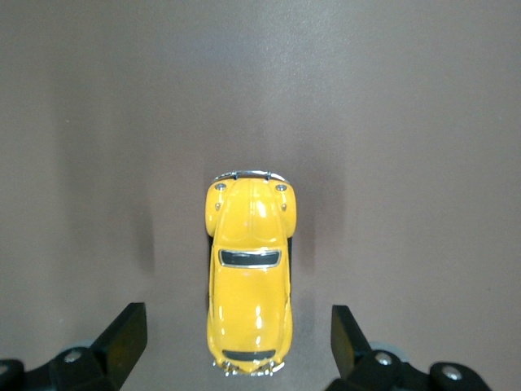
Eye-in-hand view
In the tool frame, the up-or-down offset from the tool line to the yellow car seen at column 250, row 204 is 0.06 m up.
The yellow car appears at a camera distance of 0.15 m.
